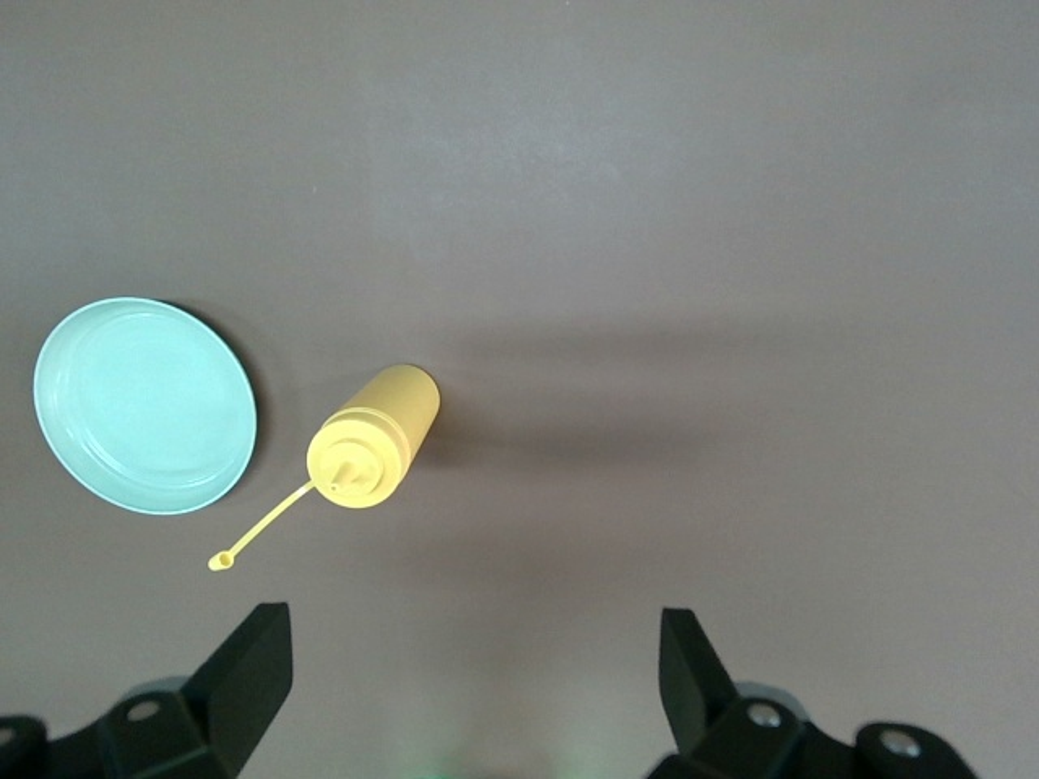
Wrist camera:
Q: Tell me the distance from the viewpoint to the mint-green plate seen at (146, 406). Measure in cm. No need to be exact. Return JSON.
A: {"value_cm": 57}
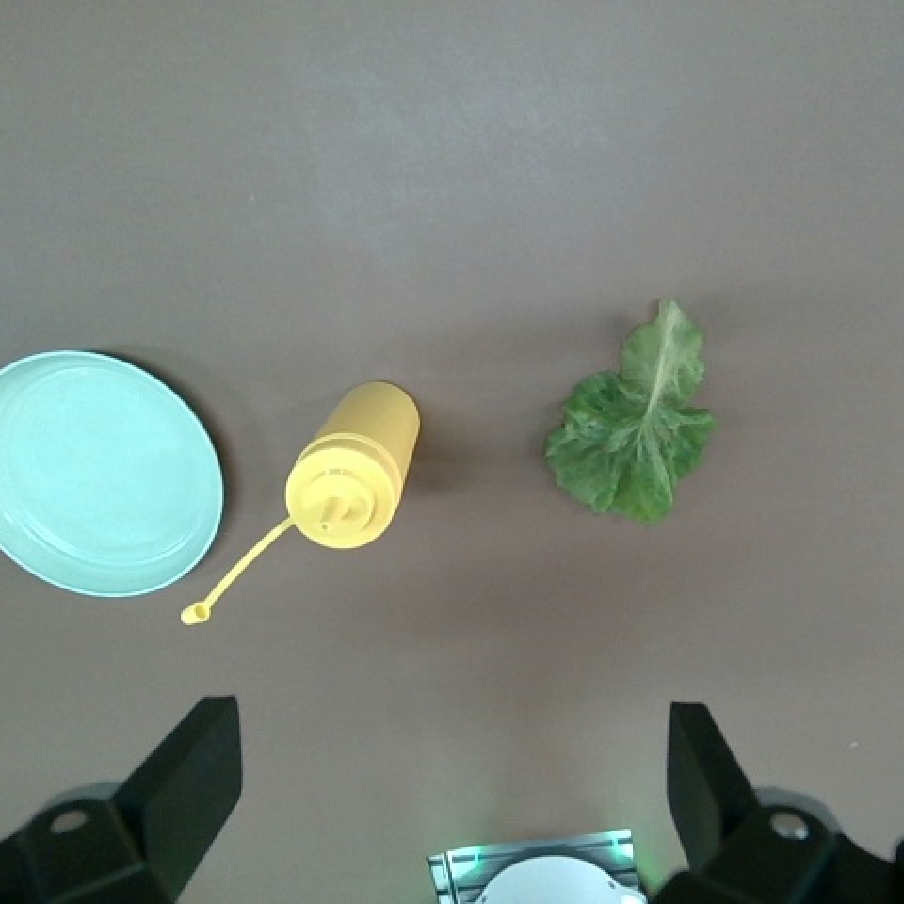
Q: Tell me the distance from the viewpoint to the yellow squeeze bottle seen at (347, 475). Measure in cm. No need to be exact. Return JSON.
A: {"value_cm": 40}
